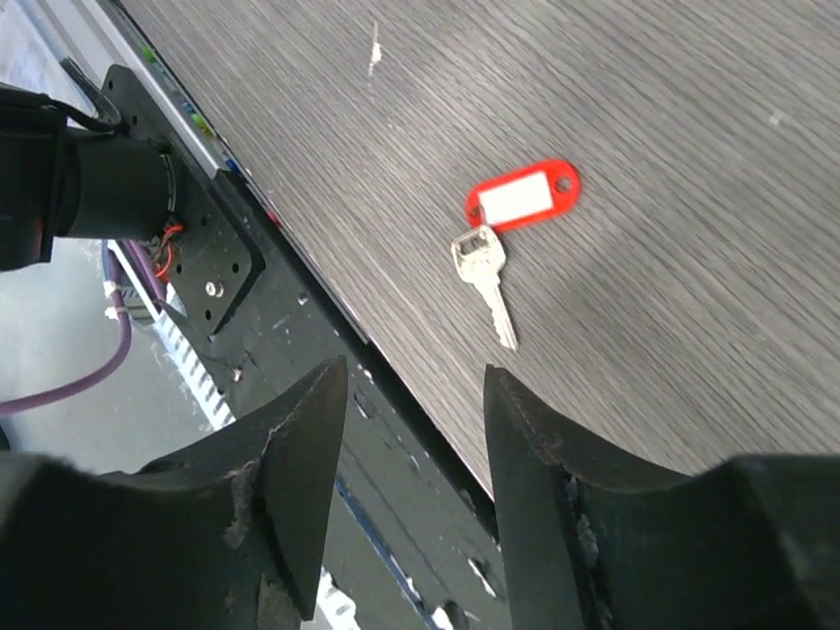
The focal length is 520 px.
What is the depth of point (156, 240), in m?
0.32
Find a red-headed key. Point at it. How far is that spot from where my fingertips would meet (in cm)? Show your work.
Where the fingertips would meet: at (412, 376), depth: about 14.9 cm
Red-headed key: at (541, 190), depth: about 20.0 cm
Forward = object depth - fingertip depth = 20.0 - 14.9 = 5.1 cm
Right of the fingertips: about 4.9 cm
Down from the fingertips: about -6.6 cm
Total distance = sqrt(forward^2 + right^2 + down^2) = sqrt(5.1^2 + 4.9^2 + (-6.6)^2) = 9.7 cm
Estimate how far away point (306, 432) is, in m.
0.10
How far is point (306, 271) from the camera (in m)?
0.28
